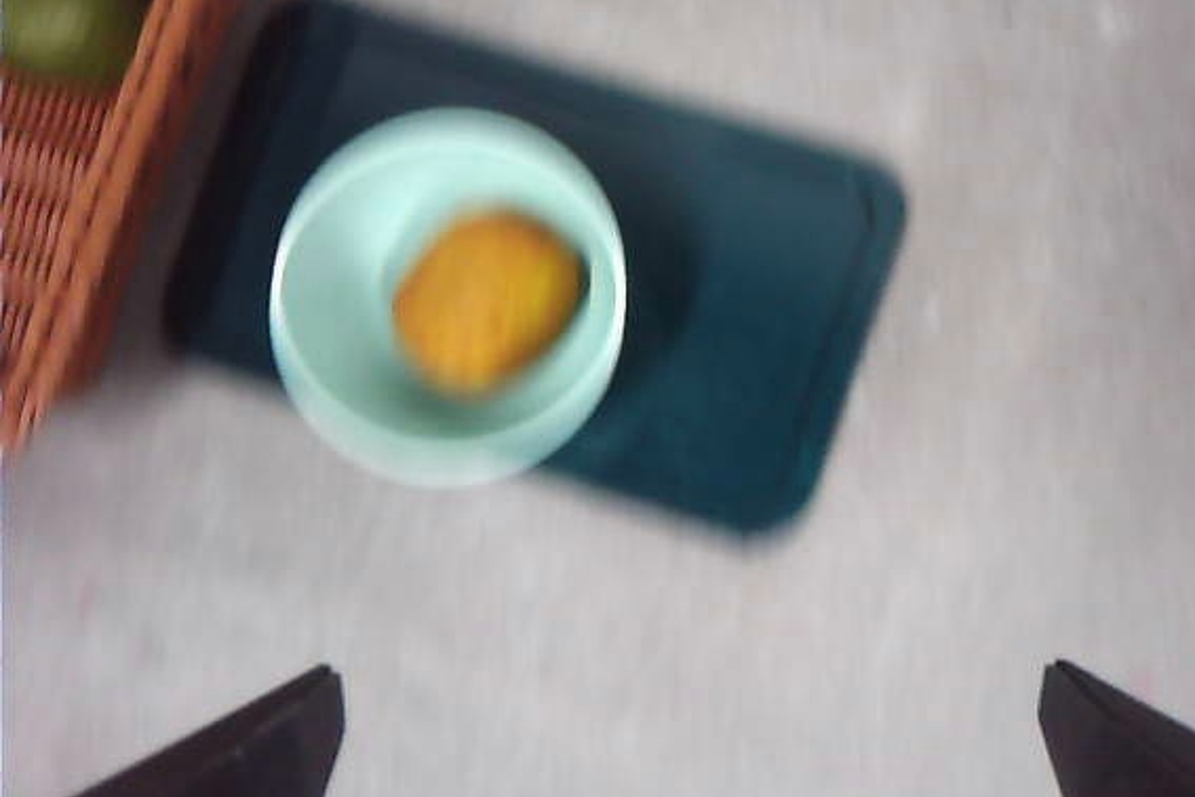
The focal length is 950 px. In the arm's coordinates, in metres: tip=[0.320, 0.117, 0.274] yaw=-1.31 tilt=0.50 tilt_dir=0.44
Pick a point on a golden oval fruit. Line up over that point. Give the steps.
Golden oval fruit: at (64, 20)
Going straight down, the gripper lands at: (749, 617)
Offset right in the image ≈ -0.238 m
Offset up in the image ≈ 0.205 m
Image right, in the arm's axes = (cos(yaw), sin(yaw)) = (cos(-1.31), sin(-1.31)) = (0.258, -0.966)
Image up, in the arm's axes = (-sin(yaw), cos(yaw)) = (0.966, 0.258)
Move = offset right * image right + offset up * image up = -0.238 * (0.258, -0.966) + 0.205 * (0.966, 0.258) = (0.137, 0.283) m
Target = tip + move = (0.320, 0.117) + (0.137, 0.283) = (0.457, 0.400) m
Distance to move = sqrt(0.137^2 + 0.283^2) = 0.314 m
Lined up to begin with (within 0.02 m)? 0.314 >= 0.02, so no
